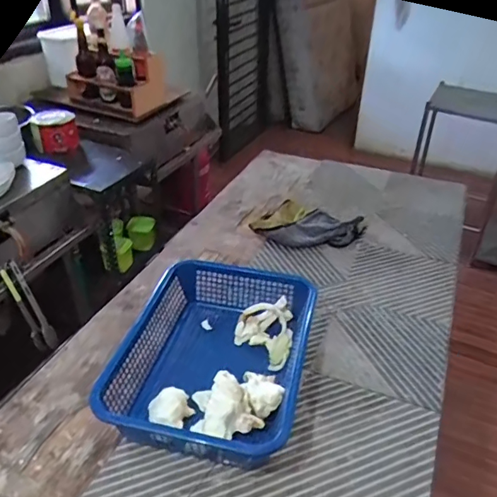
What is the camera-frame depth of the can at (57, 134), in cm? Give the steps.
Edges: (30, 131), (78, 131)
Actual span parallel to the image plane ≈ 15.9 cm
Apparent span = 78 − 30 = 48 px
Focal length ≈ 480 px
Distance from the camera = focal length × actual span ÷ apparent span = 480 × 15.9 ÷ 48 = 159.0 cm
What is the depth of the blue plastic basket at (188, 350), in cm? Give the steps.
Edges: (93, 385), (292, 426)
Actual span parallel to the image plane ≈ 30.4 cm
Apparent span = √((292 − 93)² + (426 − 385)²) = 203 px
Distance from the camera = focal length × actual span ÷ apparent span = 480 × 30.4 ÷ 203 = 71.9 cm
